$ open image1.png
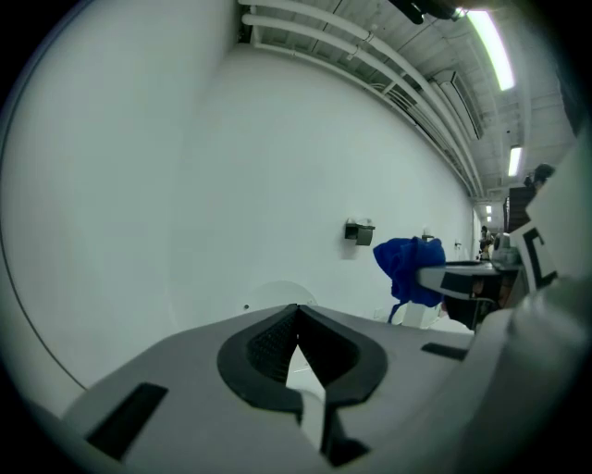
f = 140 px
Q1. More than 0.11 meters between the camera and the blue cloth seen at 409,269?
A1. Yes

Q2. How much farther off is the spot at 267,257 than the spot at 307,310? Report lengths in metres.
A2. 0.658 meters

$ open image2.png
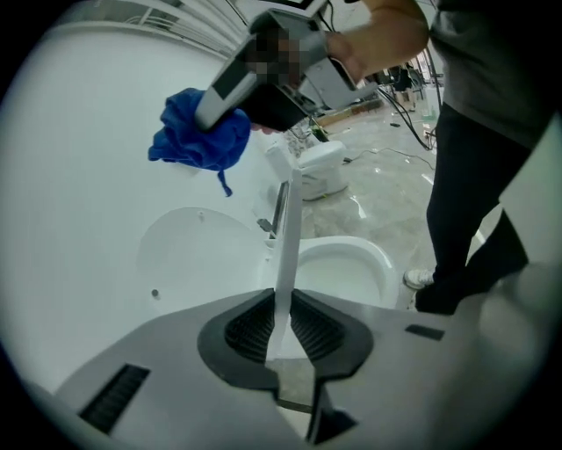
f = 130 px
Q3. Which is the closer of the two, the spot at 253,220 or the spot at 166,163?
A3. The spot at 166,163

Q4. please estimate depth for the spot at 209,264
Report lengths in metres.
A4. 0.345 meters

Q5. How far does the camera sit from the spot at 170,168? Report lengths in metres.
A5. 0.541 meters

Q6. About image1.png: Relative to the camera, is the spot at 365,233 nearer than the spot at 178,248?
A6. No

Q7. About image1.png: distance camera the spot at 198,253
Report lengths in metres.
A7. 0.641 meters

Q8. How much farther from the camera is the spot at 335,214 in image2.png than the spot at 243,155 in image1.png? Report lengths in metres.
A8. 0.392 meters

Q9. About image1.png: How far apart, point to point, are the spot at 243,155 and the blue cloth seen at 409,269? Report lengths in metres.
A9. 0.857 meters

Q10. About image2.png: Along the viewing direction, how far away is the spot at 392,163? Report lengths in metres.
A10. 1.083 meters

